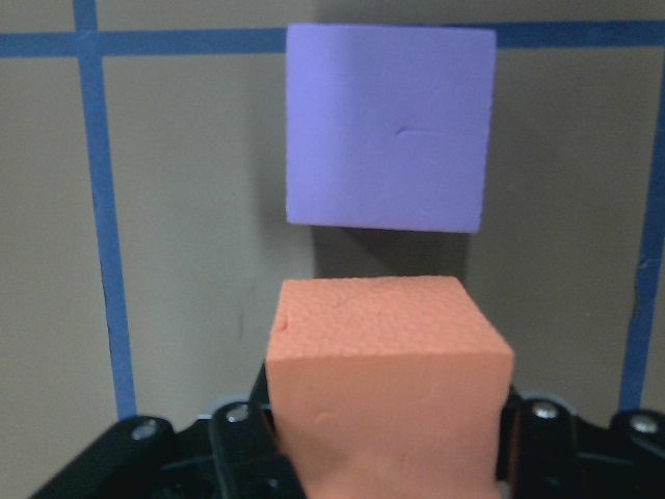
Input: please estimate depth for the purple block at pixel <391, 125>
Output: 14.5 cm.
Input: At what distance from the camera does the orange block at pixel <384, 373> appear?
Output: 11.4 cm.
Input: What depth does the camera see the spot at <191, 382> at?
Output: 23.3 cm.
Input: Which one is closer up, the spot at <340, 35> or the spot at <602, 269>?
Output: The spot at <340, 35>.
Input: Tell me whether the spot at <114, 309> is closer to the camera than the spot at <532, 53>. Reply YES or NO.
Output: NO.
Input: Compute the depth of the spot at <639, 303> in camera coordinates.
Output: 21.4 cm.
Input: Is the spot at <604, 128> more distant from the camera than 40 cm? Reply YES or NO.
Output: NO.
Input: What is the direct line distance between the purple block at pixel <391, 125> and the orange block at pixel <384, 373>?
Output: 7.3 cm.
